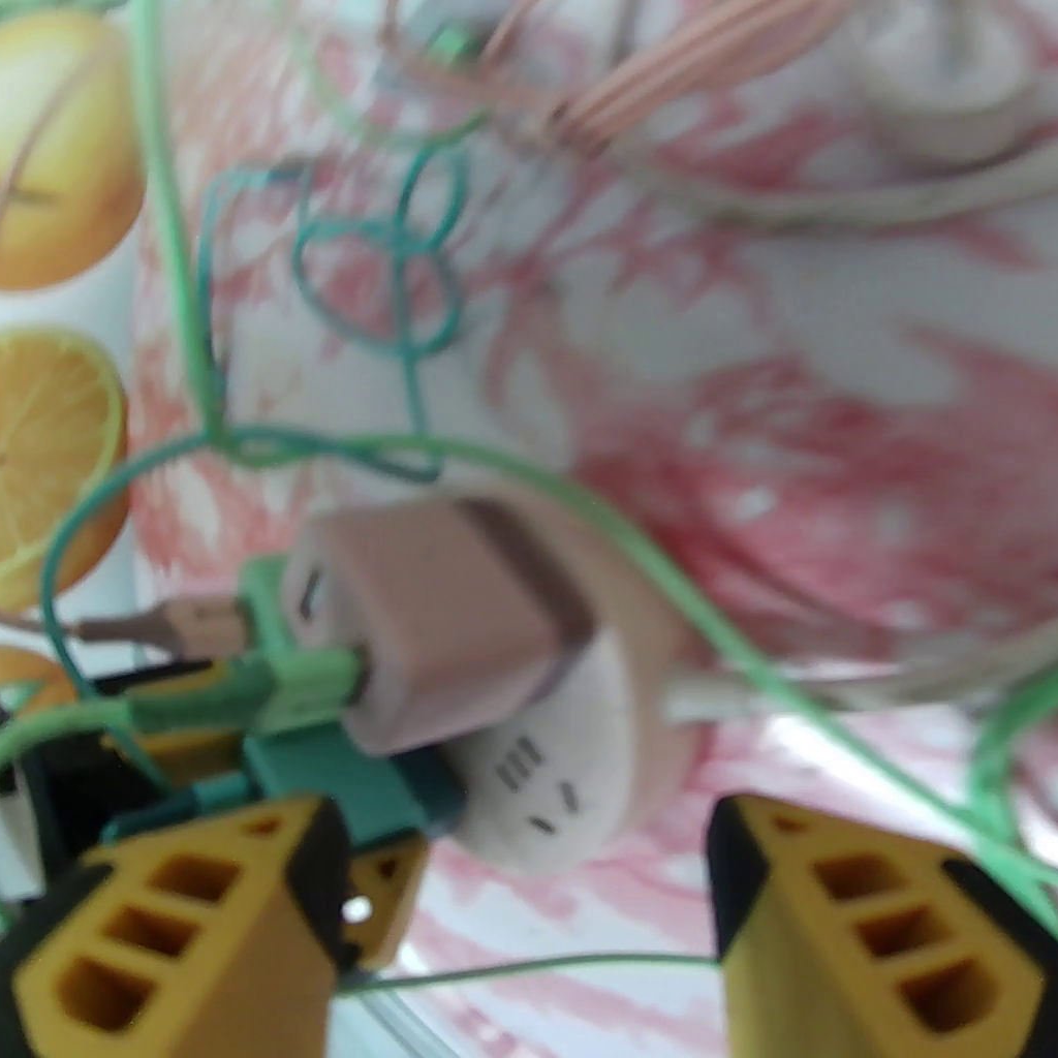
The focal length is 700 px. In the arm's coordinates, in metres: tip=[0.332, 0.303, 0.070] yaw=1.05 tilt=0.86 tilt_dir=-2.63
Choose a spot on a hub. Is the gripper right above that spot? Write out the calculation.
Hub: pixel (579, 765)
Going straight down, the gripper lands at: (738, 726)
Gap right in the picture ≈ -0.027 m
Gap up in the picture ≈ -0.009 m
Picture right, in the arm's axes = (cos(yaw), sin(yaw)) = (cos(1.05), sin(1.05)) = (0.498, 0.867)
Picture up, in the arm's axes = (-sin(yaw), cos(yaw)) = (-0.867, 0.498)
Move = gap right * picture right + gap up * picture up = -0.027 * (0.498, 0.867) + (-0.009) * (-0.867, 0.498) = (-0.006, -0.028) m
New position = tip + move = (0.332, 0.303) + (-0.006, -0.028) = (0.326, 0.275) m
Length of the move = sqrt((-0.006)^2 + (-0.028)^2) = 0.029 m
Lined up (within 0.02 m)? 0.029 >= 0.02, so no
